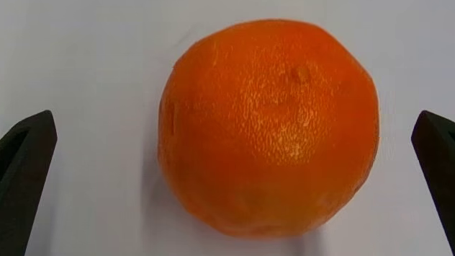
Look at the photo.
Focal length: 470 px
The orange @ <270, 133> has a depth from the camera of 5 in.
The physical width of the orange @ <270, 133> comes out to 3 in.
